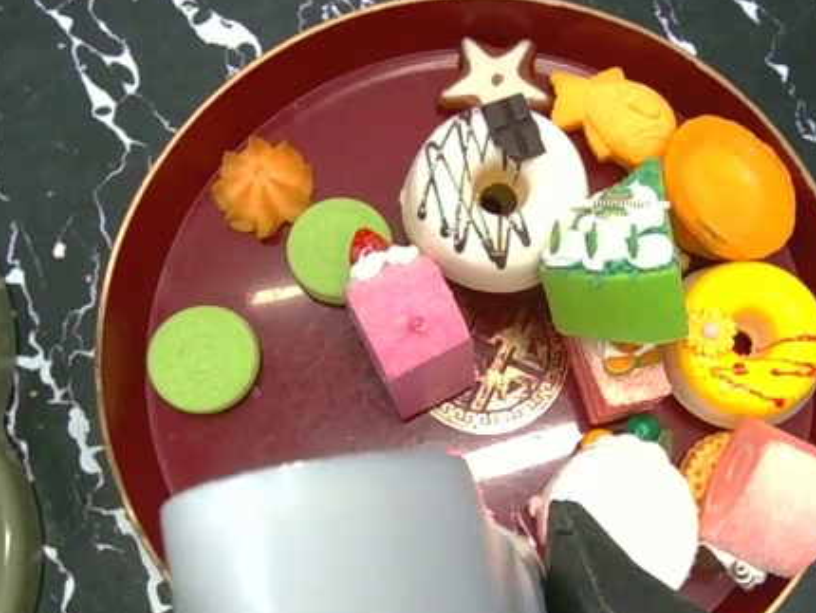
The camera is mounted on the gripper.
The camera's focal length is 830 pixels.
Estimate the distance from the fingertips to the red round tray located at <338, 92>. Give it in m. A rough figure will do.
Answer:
0.27 metres
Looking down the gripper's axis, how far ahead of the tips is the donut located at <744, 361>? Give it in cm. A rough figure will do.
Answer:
14 centimetres
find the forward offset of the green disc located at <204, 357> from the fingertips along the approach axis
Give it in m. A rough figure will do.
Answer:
0.15 metres
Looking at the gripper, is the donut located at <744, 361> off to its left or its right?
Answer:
right
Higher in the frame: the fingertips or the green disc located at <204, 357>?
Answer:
the green disc located at <204, 357>
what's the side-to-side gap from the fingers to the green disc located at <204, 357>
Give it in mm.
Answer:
106 millimetres left
